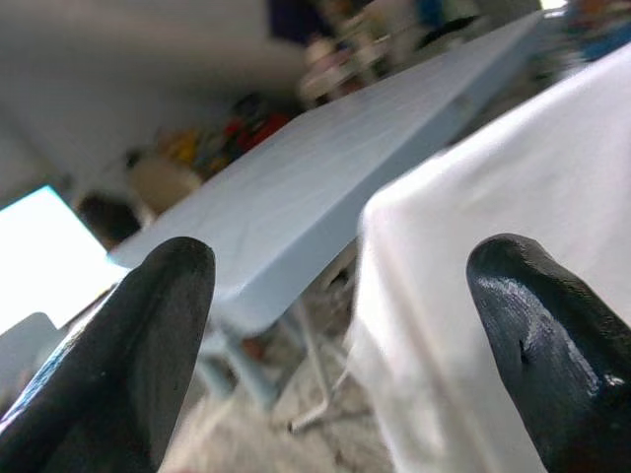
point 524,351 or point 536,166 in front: point 524,351
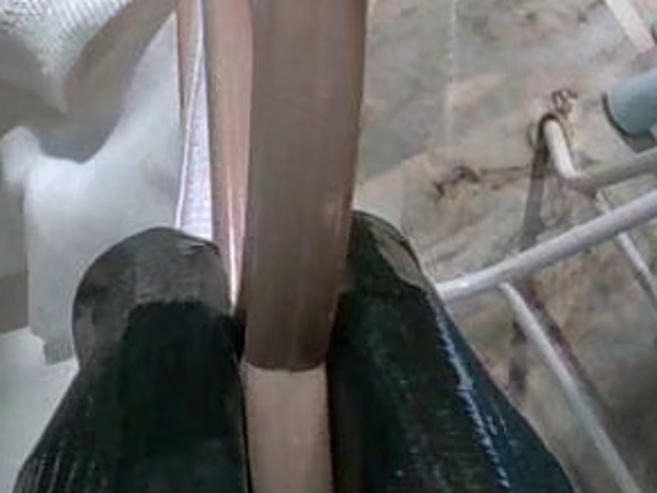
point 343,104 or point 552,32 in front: point 343,104
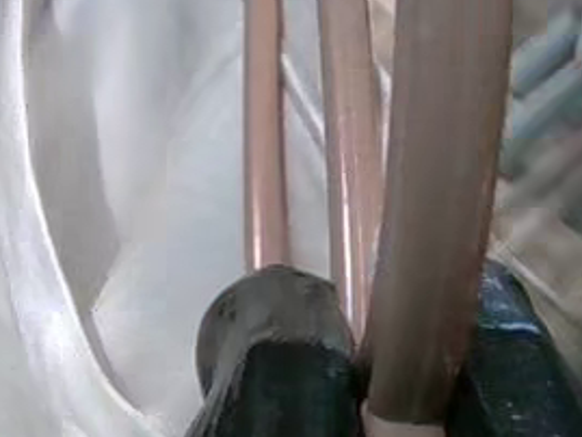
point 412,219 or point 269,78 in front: point 412,219
